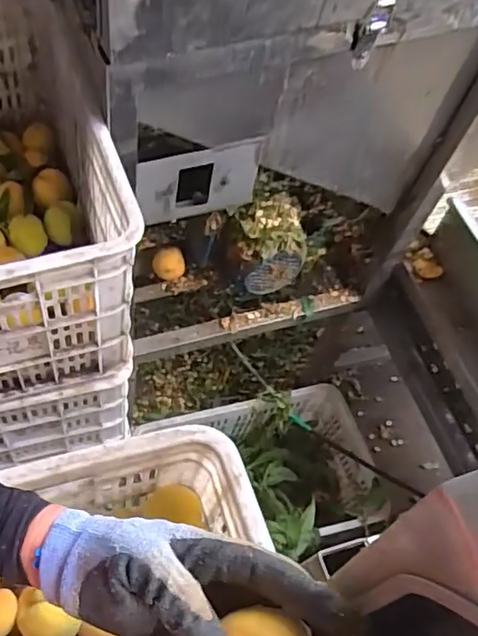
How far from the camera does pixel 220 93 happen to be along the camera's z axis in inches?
31.07

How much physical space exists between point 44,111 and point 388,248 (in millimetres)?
712

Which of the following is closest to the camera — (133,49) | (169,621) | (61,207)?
(169,621)

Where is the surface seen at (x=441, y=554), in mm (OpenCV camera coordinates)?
(80, 97, 230)

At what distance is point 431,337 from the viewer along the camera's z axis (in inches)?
55.19

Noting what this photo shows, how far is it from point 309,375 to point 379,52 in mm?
1002

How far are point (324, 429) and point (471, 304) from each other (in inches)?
16.48

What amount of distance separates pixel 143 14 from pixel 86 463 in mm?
461

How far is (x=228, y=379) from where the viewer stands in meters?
1.697

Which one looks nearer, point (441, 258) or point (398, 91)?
point (398, 91)

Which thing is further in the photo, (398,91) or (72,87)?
(398,91)

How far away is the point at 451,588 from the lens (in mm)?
225

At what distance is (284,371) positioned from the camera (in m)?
1.722

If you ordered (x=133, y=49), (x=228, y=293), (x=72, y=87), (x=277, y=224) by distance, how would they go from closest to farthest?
(x=133, y=49) < (x=72, y=87) < (x=277, y=224) < (x=228, y=293)

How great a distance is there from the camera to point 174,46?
2.270 feet

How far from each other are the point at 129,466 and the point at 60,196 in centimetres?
58.5

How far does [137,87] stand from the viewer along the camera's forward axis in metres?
0.719

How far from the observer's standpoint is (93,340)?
2.516 ft

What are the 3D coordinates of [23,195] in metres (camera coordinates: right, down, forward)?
(-0.359, -0.193, 0.943)

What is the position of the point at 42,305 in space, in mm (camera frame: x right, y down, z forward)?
(-237, -13, 662)

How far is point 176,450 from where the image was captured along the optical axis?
51.9 centimetres

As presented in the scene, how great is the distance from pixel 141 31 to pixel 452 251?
877mm

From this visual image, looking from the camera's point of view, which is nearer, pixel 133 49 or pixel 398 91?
pixel 133 49
